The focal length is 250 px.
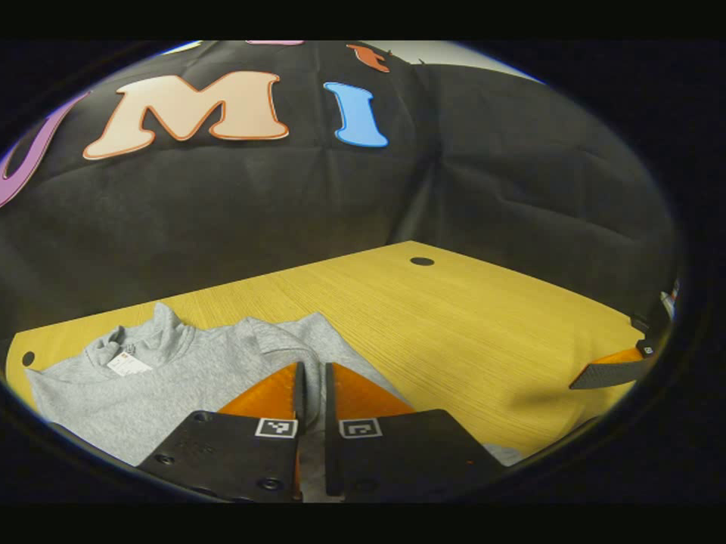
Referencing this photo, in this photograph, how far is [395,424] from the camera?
6.7 cm

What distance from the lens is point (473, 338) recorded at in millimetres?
311

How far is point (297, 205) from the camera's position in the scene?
1.539 ft

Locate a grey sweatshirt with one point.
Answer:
(176, 377)

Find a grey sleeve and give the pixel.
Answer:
(279, 340)

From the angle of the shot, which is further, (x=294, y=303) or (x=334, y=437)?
(x=294, y=303)

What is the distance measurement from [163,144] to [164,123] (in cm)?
4.4

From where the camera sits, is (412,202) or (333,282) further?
(412,202)

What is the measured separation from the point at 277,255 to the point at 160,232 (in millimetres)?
251

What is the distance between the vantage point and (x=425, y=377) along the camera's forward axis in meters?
0.239

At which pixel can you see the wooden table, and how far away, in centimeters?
(456, 324), 34.8 centimeters

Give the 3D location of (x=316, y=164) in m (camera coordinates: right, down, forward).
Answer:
(-0.088, -0.258, 0.454)

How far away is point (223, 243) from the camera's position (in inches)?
15.63

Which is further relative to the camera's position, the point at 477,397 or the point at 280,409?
the point at 477,397

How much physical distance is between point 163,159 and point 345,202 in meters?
0.407

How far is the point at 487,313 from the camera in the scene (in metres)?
0.384

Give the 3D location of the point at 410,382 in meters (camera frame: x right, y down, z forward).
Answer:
(0.055, 0.132, 0.231)

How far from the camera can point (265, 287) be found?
0.442 m

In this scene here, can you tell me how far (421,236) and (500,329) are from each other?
1.678ft

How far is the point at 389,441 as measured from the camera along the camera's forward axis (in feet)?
0.190
